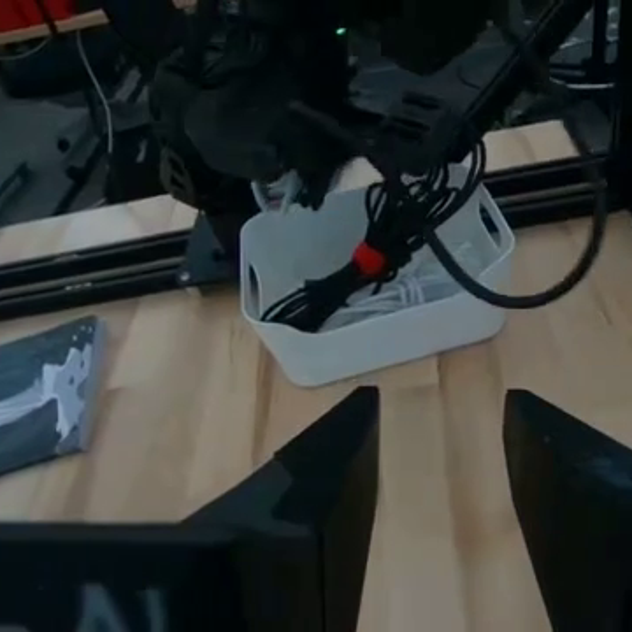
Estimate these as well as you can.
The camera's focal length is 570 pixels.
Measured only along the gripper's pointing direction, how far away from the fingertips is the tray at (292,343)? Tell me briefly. Around 269 millimetres to go.
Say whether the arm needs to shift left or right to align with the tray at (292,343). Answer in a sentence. I'm going with left.
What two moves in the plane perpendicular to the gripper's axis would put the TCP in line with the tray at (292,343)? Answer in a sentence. It's 85 millimetres to the left and 94 millimetres down in the gripper's frame.
